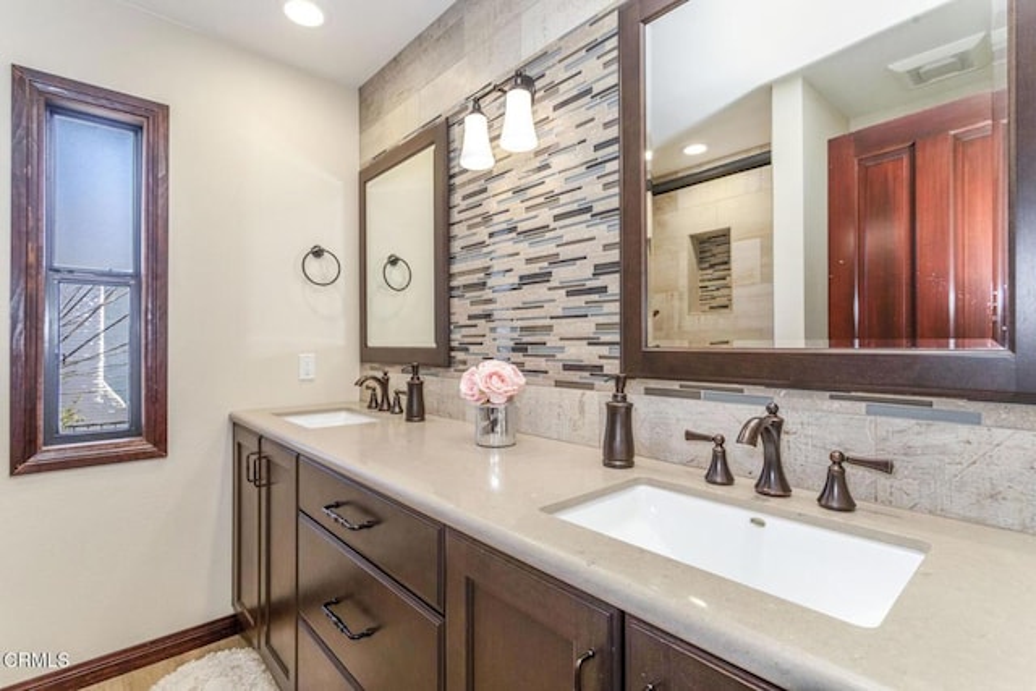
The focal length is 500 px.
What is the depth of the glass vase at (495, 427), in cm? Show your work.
Opposite edges: (495, 403), (495, 448)
Real size ~ 12.7 cm
Size in the image = 448 - 403 = 45 px
Distance from the camera = focal length * real size / size in the image = 500 * 12.7 / 45 = 141.1 cm
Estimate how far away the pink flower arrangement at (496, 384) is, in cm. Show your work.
Opposite edges: (459, 382), (526, 382)
Real size ~ 18.7 cm
Size in the image = 526 - 459 = 67 px
Distance from the camera = focal length * real size / size in the image = 500 * 18.7 / 67 = 139.6 cm
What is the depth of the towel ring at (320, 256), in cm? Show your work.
Opposite edges: (320, 245), (320, 287)
Real size ~ 20.0 cm
Size in the image = 287 - 245 = 42 px
Distance from the camera = focal length * real size / size in the image = 500 * 20.0 / 42 = 238.1 cm
